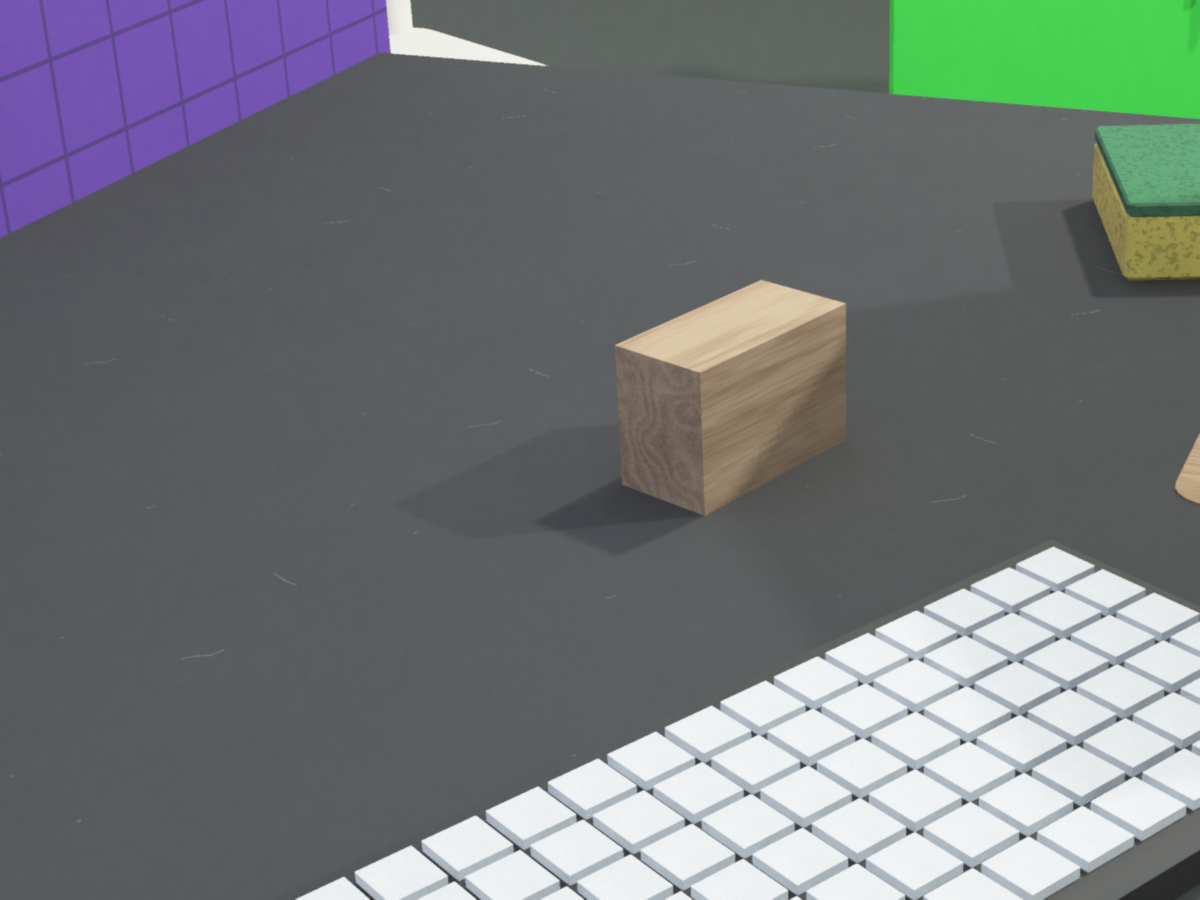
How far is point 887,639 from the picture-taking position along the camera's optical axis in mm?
601

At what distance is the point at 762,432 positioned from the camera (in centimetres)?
72.1

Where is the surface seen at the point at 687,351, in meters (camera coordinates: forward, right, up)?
(0.704, 0.029, 0.032)

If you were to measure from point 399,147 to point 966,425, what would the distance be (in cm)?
43.5

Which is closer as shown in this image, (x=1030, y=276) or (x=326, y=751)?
(x=326, y=751)

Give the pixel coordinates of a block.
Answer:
(731, 395)

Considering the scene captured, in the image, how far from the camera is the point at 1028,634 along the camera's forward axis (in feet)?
1.96

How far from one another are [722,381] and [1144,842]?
0.24 metres

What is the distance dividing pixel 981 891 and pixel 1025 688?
3.55 inches

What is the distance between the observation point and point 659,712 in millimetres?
602

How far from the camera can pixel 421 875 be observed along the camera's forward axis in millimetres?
511

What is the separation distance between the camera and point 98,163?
105.9 cm

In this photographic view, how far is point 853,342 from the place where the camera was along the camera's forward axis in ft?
2.75

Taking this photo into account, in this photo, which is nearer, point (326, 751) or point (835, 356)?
point (326, 751)

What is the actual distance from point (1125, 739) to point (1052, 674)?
0.04 meters

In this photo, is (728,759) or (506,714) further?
(506,714)

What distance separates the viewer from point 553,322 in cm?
87.2

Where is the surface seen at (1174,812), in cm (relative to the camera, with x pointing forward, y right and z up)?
(51.9, 13.9, -8.7)
